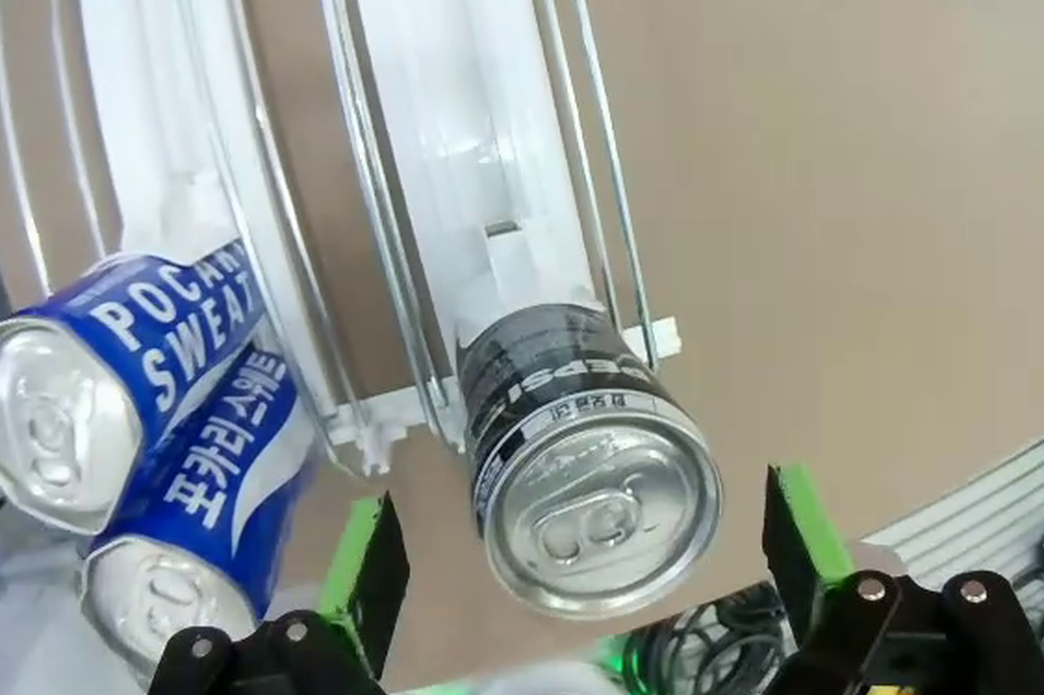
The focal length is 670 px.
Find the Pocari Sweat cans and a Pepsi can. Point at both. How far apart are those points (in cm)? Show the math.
Pocari Sweat cans: pixel (136, 371), depth ~ 12.6 cm
Pepsi can: pixel (581, 454), depth ~ 13.6 cm
Offset in the image plane ~ 9.9 cm
Depth offset = 13.6 - 12.6 = 1.0 cm
Total distance = sqrt(offset in the image plane**2 + depth offset**2) = sqrt(9.9**2 + 1.0**2) = 10.0 cm
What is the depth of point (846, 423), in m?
0.327
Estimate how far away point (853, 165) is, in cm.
29.0
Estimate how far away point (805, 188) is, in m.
0.288
